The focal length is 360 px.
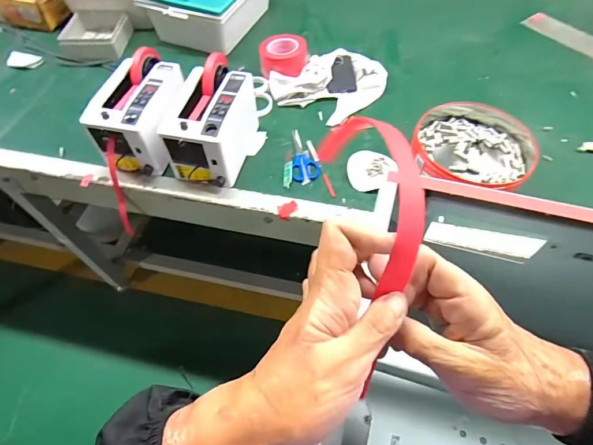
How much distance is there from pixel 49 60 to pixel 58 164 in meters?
0.445

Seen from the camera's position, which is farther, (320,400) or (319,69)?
(319,69)

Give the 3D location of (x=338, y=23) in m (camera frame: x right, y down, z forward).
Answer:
(0.132, -0.630, 1.137)

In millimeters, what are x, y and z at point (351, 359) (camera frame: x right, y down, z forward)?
(27, 68, 177)

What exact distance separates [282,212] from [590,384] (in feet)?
1.887

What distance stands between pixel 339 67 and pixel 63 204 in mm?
871

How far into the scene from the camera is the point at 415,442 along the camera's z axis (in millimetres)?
519

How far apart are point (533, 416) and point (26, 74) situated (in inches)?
51.59

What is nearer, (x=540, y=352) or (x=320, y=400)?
(x=320, y=400)

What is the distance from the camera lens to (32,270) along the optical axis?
1.489m

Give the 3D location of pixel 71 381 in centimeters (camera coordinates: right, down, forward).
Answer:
(-88.1, 62.3, 140.7)

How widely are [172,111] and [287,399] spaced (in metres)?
0.657

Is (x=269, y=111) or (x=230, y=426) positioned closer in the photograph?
(x=230, y=426)

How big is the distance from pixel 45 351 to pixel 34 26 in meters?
1.116

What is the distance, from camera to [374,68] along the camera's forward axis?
3.094ft

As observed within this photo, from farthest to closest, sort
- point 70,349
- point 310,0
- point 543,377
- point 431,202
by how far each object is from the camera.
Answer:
point 70,349 → point 310,0 → point 431,202 → point 543,377

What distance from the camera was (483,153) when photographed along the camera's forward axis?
0.810 m

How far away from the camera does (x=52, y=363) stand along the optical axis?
1.365 metres

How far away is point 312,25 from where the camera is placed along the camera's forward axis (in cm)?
114.3

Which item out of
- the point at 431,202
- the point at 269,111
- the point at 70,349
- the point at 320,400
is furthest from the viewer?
the point at 70,349

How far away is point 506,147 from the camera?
0.801 metres

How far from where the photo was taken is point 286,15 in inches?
45.71

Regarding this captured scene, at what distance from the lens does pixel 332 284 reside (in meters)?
0.186
